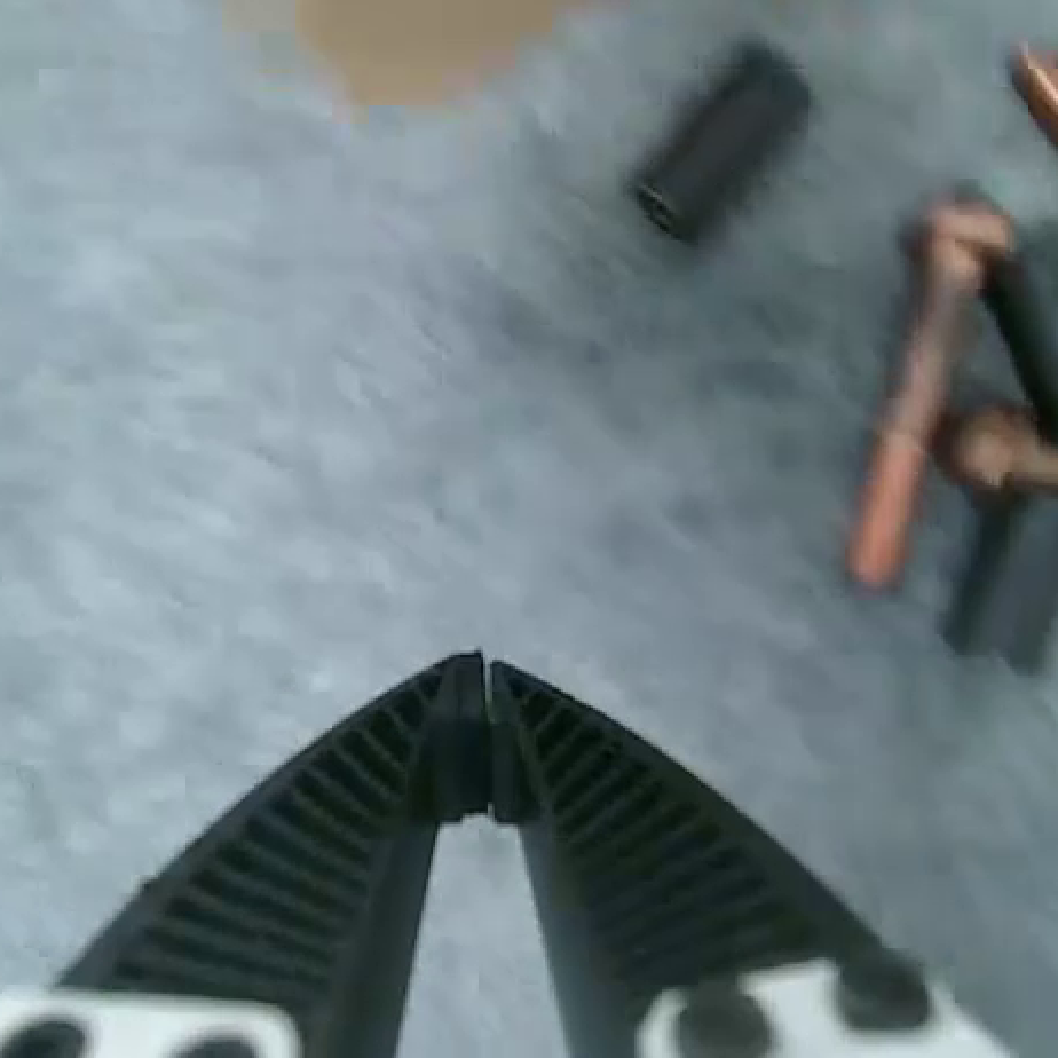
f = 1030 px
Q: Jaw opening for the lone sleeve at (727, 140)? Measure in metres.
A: Approx. 0.019 m
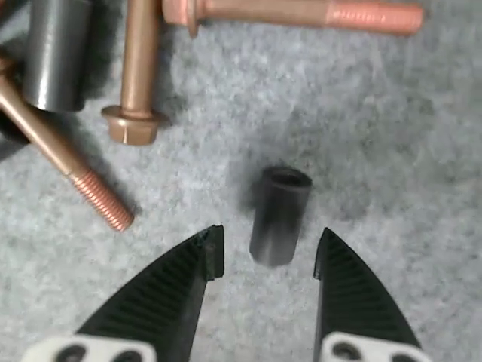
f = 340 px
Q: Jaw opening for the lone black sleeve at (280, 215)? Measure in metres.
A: Approx. 0.017 m
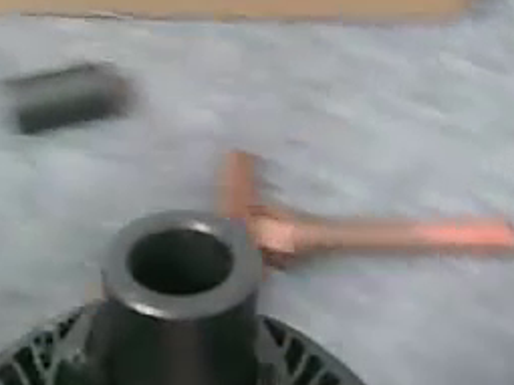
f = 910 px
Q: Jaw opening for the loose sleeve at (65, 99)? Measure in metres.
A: Approx. 0.019 m
